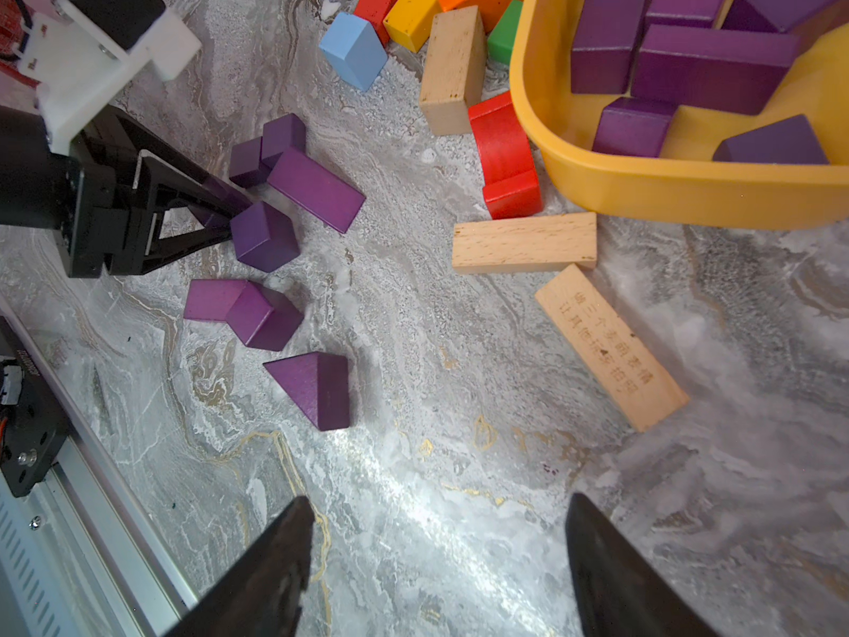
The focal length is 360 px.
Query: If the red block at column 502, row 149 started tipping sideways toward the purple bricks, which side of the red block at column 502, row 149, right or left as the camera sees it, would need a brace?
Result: left
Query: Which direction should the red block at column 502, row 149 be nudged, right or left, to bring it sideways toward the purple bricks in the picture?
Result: left
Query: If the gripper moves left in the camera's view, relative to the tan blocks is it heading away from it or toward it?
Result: away from it
